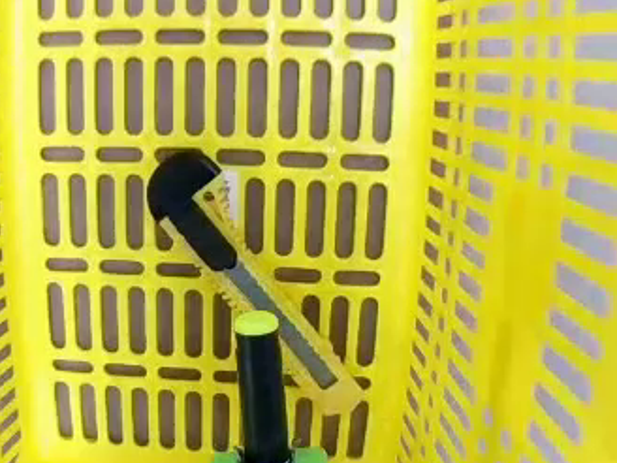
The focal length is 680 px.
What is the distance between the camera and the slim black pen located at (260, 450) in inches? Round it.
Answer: 5
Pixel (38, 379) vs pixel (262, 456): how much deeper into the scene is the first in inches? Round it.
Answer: 8
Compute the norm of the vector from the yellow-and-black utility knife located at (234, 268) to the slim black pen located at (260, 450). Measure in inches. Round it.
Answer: 7
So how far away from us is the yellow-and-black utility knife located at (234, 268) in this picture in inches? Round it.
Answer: 12
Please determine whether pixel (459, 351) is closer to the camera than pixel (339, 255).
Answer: Yes.
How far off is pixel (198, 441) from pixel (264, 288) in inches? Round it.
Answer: 4
